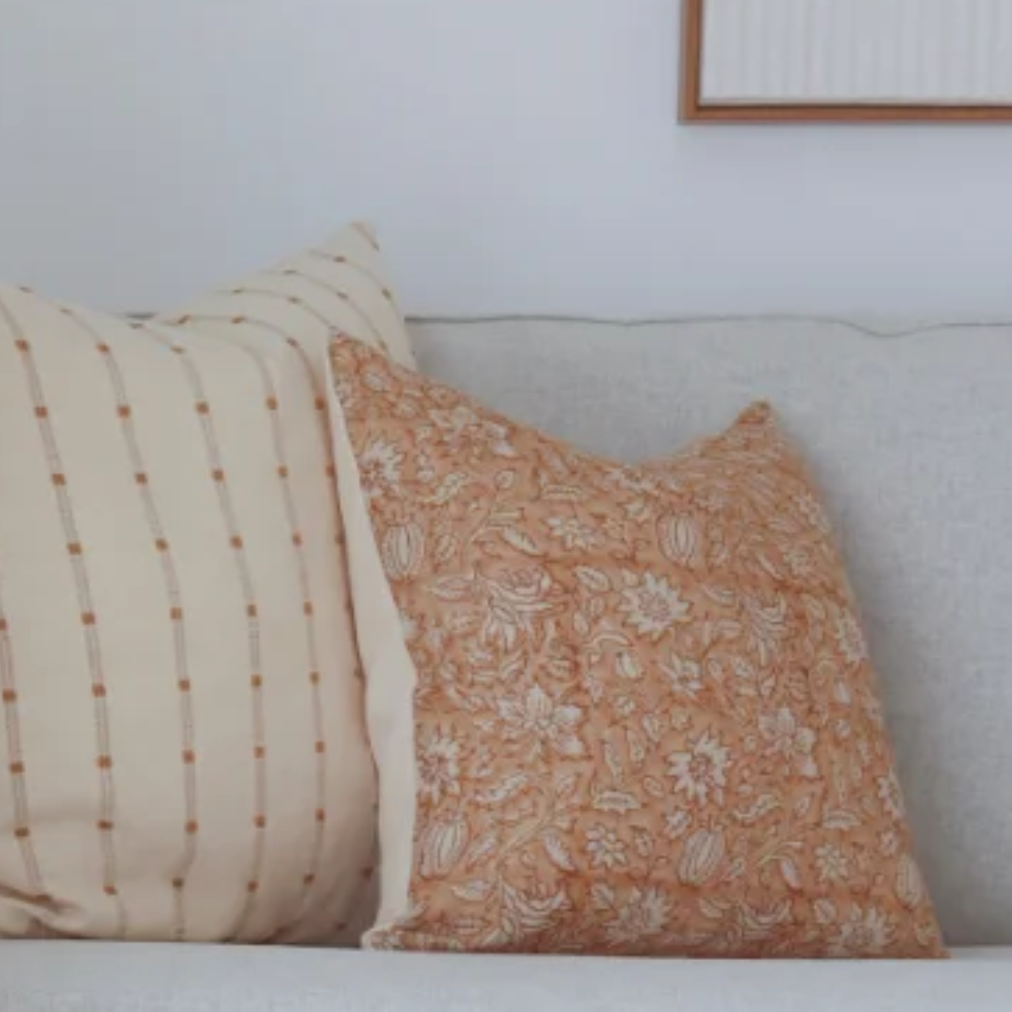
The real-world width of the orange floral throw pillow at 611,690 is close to 0.45 m.
